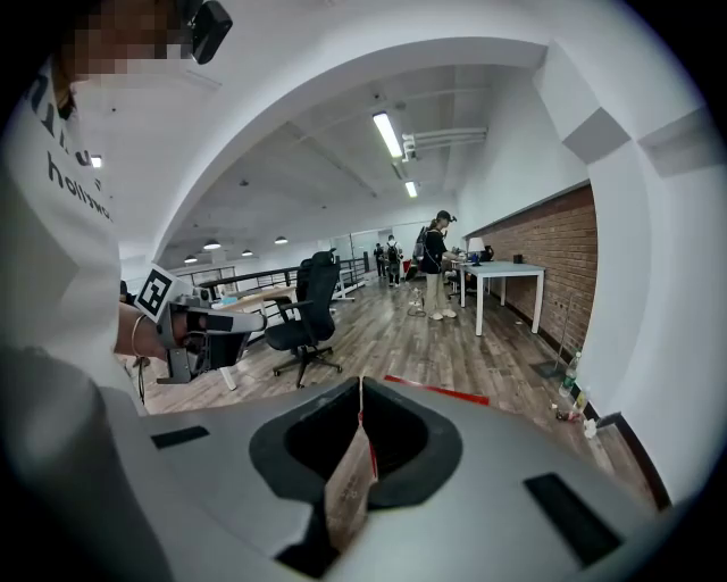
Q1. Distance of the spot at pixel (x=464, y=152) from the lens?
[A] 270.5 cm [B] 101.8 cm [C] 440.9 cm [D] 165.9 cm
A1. [A]

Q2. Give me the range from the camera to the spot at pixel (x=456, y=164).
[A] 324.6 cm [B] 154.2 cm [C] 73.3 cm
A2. [A]

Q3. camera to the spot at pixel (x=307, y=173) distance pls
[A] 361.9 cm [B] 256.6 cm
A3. [A]

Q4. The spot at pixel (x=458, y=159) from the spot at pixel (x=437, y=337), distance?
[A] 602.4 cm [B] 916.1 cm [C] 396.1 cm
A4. [C]

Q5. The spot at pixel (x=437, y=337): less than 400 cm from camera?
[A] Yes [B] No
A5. [A]

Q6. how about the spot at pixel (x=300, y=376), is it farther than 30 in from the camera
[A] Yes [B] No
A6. [A]

